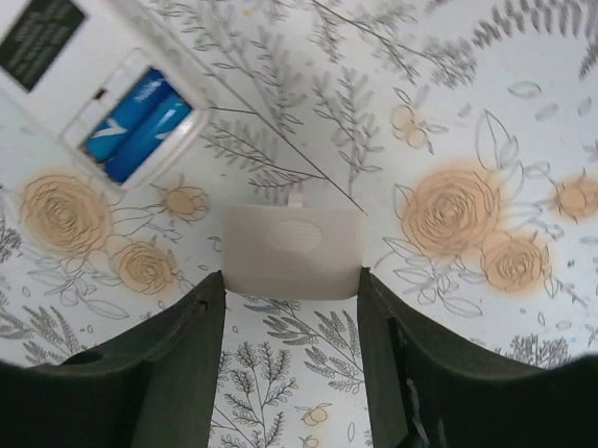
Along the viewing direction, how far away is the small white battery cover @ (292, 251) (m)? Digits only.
0.147
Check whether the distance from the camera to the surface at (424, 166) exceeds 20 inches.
No
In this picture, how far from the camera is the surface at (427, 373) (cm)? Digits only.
6.7
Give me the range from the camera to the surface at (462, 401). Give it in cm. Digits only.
5.3
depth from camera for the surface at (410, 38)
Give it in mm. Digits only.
157
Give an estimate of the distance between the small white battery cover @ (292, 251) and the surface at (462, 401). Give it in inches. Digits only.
3.9
